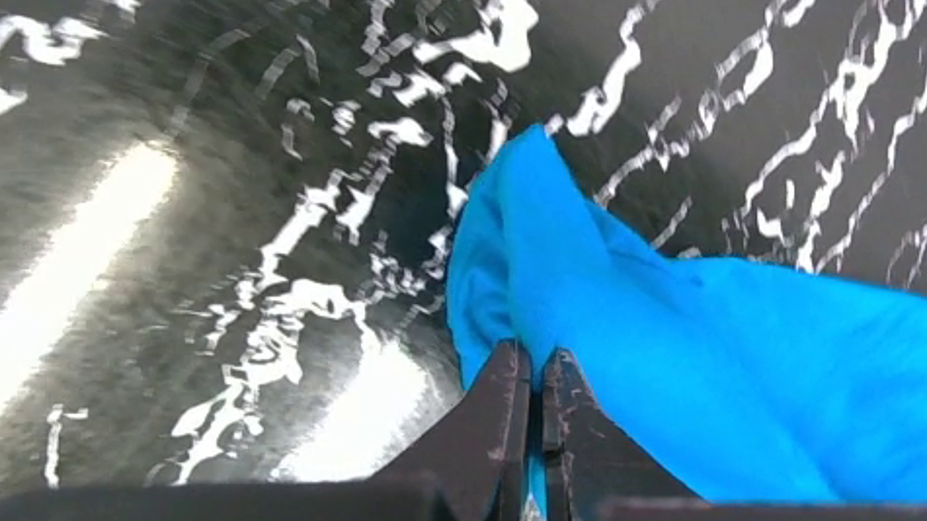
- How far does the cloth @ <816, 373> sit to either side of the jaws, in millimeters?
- 130 mm to the right
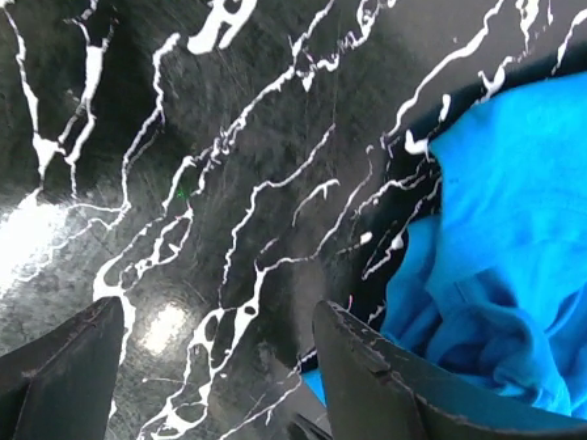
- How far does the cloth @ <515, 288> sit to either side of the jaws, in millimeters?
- 144 mm to the right
